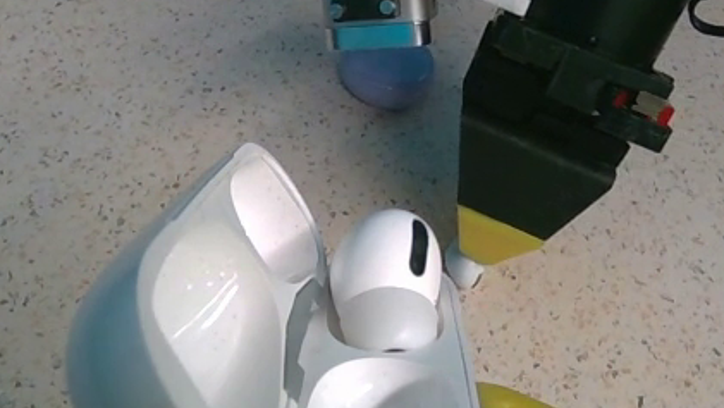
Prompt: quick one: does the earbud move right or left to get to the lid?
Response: left

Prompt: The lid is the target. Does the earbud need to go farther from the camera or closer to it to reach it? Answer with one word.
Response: closer

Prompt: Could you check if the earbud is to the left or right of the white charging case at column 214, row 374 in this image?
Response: right

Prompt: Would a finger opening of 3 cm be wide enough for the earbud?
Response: yes

